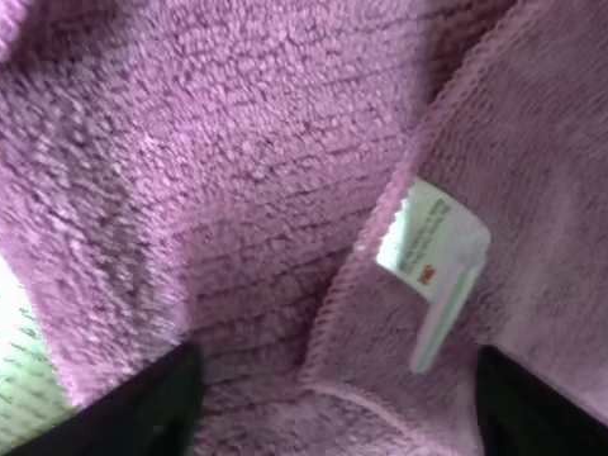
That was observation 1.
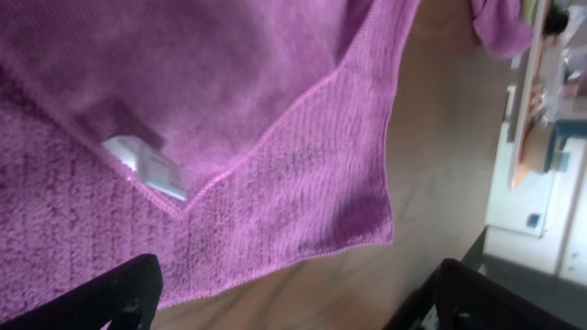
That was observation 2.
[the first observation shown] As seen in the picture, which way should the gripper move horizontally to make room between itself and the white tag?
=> Left
